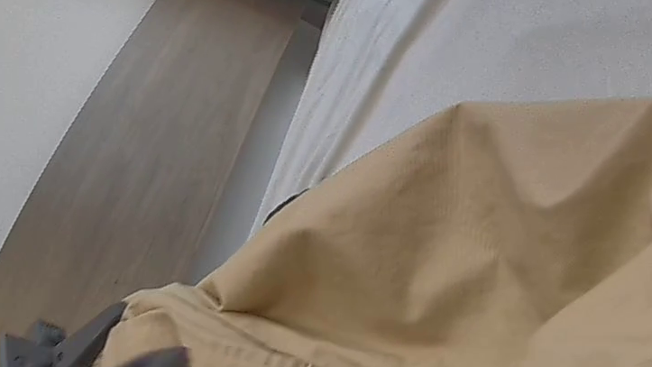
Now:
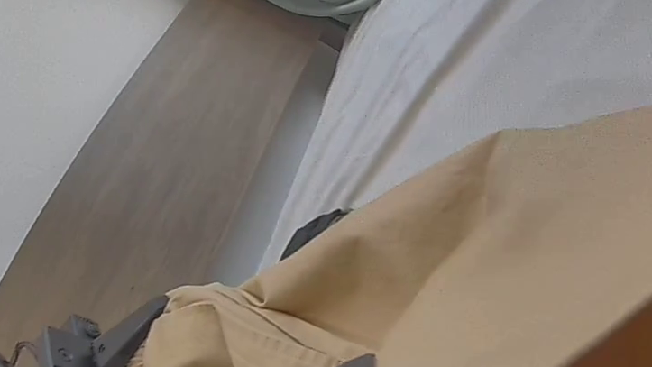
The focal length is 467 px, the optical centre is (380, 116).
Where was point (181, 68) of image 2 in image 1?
[159, 57]
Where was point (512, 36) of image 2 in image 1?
out of view
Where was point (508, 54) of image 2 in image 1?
[472, 11]
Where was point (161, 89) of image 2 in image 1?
[139, 79]
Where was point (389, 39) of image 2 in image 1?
[365, 12]
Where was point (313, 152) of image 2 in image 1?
[294, 135]
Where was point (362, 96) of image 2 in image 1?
[339, 72]
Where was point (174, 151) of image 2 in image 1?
[154, 140]
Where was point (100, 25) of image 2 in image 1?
[76, 18]
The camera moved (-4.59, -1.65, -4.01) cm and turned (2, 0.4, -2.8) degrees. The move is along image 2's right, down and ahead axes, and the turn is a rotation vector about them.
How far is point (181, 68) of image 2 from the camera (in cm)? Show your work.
In image 1: (159, 57)
Lens distortion: too large to triangulate
Depth ~ 118.2 cm
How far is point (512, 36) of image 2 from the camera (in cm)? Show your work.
In image 1: out of view, so can't triangulate
Depth ~ 51.0 cm
